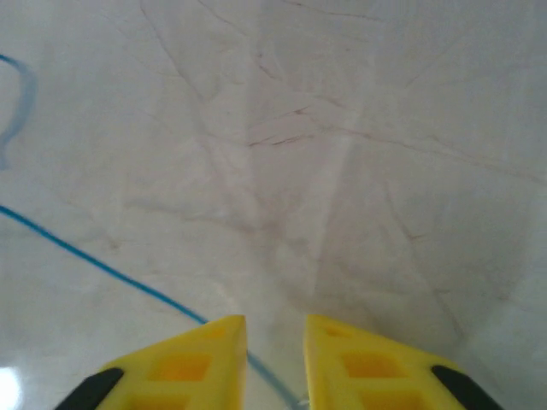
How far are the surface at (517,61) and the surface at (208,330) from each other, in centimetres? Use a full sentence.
The vector from the surface at (517,61) to the surface at (208,330) has a length of 10.0 centimetres.
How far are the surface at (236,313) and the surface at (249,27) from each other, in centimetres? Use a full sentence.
The vector from the surface at (236,313) to the surface at (249,27) has a length of 9.7 centimetres.
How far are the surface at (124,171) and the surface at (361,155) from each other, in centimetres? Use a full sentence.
The vector from the surface at (124,171) to the surface at (361,155) has a length of 9.3 centimetres.
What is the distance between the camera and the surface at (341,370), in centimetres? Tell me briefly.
The depth of the surface at (341,370) is 6.5 centimetres.
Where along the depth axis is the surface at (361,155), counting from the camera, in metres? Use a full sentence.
The range from the camera to the surface at (361,155) is 0.096 metres.
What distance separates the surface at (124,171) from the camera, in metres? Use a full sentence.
In this image, the depth of the surface at (124,171) is roughly 0.135 metres.
